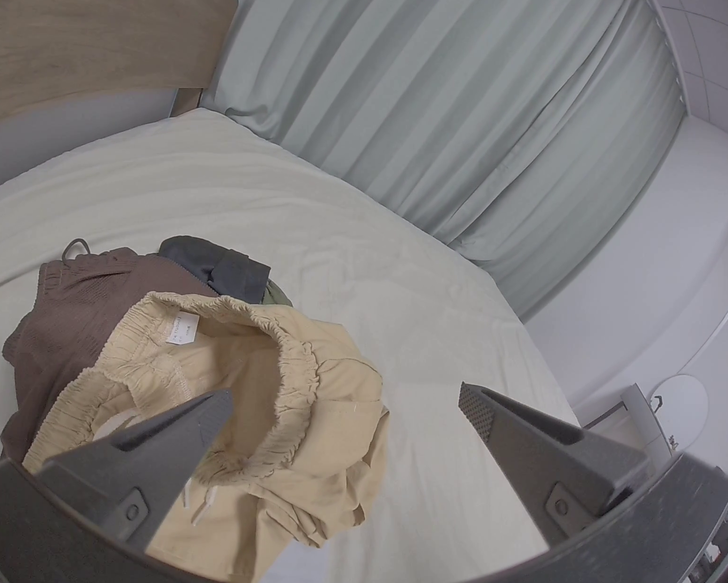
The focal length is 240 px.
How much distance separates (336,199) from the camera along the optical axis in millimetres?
842

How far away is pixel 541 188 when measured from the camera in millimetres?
1227

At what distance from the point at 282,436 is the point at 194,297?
0.116m

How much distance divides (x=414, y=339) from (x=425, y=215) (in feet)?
3.352

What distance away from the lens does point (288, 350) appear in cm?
12.9

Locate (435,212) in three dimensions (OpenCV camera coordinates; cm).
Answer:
(41.8, -44.9, 134.1)

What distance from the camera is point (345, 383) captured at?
0.153 meters

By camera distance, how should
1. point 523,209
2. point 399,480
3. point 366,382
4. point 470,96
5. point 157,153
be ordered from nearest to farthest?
point 366,382, point 399,480, point 157,153, point 470,96, point 523,209

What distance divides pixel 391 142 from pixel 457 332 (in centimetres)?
88.2

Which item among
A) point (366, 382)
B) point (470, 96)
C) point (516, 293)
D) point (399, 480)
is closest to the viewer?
point (366, 382)

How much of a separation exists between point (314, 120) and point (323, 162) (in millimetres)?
196

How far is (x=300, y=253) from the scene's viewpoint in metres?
0.478

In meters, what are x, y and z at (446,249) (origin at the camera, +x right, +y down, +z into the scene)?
(0.478, -0.236, 1.363)

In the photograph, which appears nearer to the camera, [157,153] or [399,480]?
[399,480]

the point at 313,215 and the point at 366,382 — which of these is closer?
the point at 366,382

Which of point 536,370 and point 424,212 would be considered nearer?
point 536,370

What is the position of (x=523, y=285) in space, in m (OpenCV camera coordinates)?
(1.276, -0.026, 1.785)

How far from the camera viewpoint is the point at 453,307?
785 millimetres

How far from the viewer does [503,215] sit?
1339 mm

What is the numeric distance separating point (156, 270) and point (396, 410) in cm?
37.0

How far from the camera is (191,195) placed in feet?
1.216

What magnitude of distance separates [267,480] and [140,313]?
0.160 meters

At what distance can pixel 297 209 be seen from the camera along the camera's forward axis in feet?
1.951
